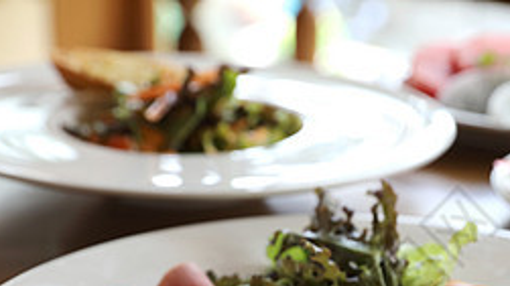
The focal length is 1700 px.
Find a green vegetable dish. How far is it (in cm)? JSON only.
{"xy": [346, 262], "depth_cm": 76.3}
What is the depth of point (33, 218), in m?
0.892
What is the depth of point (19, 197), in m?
0.925
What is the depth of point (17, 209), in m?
0.903
